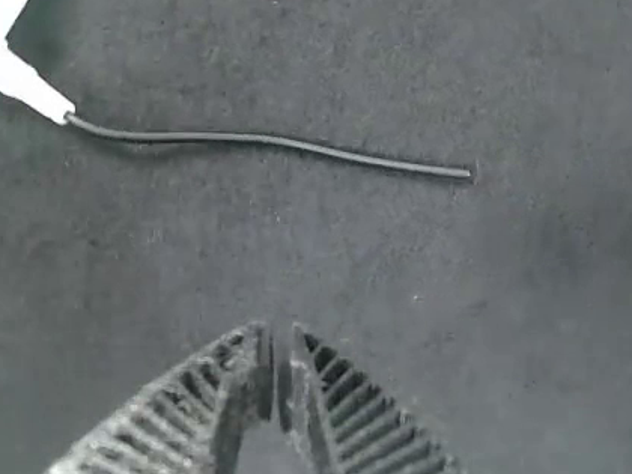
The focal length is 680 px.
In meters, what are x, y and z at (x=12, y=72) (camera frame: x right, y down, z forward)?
(-0.095, -0.051, 0.216)

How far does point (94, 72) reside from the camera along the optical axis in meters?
0.224

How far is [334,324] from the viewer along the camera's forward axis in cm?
21.7

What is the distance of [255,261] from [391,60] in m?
0.076

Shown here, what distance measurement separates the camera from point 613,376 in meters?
0.208

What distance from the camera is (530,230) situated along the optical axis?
211 mm

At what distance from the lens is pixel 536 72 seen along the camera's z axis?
210mm

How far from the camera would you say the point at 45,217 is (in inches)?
8.91

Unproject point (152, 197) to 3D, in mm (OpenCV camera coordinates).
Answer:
(-53, -13, 223)

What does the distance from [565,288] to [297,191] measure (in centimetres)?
8.8

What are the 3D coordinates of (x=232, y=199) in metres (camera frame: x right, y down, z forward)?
(-0.027, -0.012, 0.220)

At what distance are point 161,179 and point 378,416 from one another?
5.55 inches

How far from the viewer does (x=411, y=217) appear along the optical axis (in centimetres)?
21.4

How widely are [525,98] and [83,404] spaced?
172mm

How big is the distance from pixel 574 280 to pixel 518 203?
0.095 ft

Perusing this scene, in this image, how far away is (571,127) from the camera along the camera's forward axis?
20.9 centimetres

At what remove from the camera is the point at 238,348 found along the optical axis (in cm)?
12.3

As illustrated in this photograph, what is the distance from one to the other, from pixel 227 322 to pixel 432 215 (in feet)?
0.242
